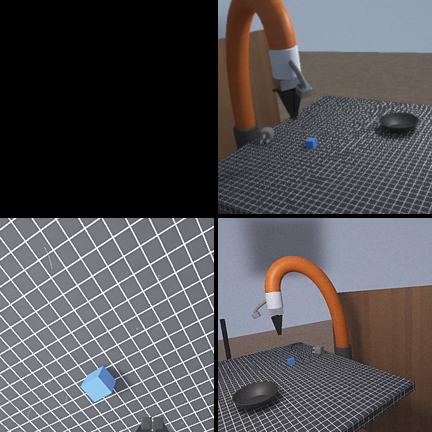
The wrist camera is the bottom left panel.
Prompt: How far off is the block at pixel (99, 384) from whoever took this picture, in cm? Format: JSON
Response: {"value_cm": 22.6}

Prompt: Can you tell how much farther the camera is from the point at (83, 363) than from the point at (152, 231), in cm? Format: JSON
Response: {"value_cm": 5.7}

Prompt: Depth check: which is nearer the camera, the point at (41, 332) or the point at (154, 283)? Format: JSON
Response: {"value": "point at (154, 283)"}

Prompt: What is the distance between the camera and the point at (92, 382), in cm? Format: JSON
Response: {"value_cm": 22.7}

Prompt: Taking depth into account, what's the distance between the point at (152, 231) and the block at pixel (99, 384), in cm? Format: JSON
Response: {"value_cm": 16.0}

